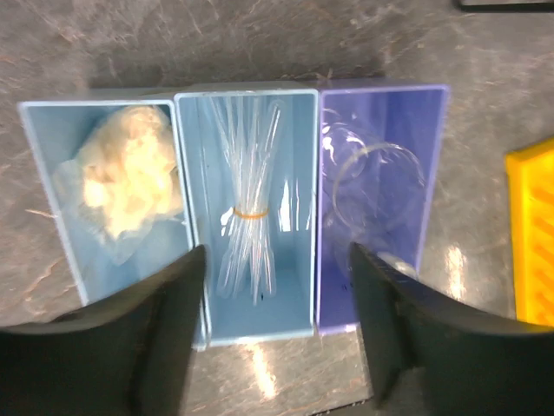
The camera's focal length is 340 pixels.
Q1. What's the distance between the banded test tubes at <247, 208> and the blue tray at <247, 93>? In centimeters, please. Roughly is fine. Tell me briefly.
A1. Around 9 cm.

Q2. Could you figure out which of the banded test tubes at <247, 208> and the blue tray at <247, 93> is farther away? Tell me briefly.
A2. The banded test tubes is farther.

Q3. Quick one: how much further out is pixel <289, 313> than pixel <424, 100>? In centimeters, please. Roughly is fine. Tell me briefly.
A3. I'd say 5 cm.

Q4. Is it pixel <193, 227> or pixel <32, 161> that's closer to the camera? Tell me briefly.
A4. Pixel <193, 227> is closer.

Q5. Is pixel <367, 107> more in the foreground than pixel <86, 296>?
A5. no

